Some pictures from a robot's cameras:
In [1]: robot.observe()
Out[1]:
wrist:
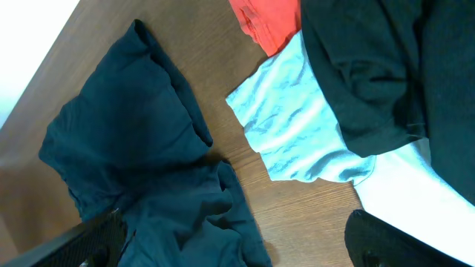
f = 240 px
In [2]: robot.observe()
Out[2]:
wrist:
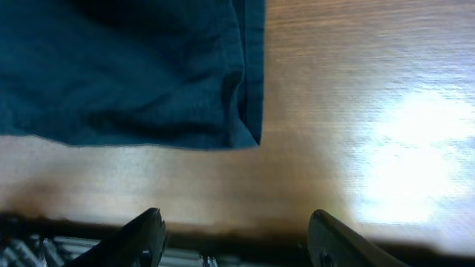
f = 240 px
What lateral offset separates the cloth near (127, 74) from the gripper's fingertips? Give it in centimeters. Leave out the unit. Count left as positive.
8.2
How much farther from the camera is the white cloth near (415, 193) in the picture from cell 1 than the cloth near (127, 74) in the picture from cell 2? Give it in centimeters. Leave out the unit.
7.4
